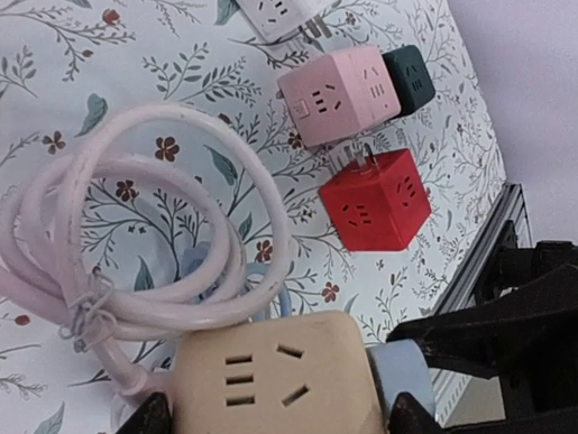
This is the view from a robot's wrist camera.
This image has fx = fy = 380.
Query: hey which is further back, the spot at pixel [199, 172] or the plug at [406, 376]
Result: the spot at pixel [199, 172]
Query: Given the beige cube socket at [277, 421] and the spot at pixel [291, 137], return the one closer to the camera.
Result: the beige cube socket at [277, 421]
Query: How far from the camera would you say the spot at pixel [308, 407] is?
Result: around 8.7 cm
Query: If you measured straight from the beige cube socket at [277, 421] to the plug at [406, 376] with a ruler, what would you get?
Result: around 4.1 cm
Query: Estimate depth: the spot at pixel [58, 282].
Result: around 9.1 cm
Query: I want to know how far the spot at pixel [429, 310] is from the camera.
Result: around 40.4 cm
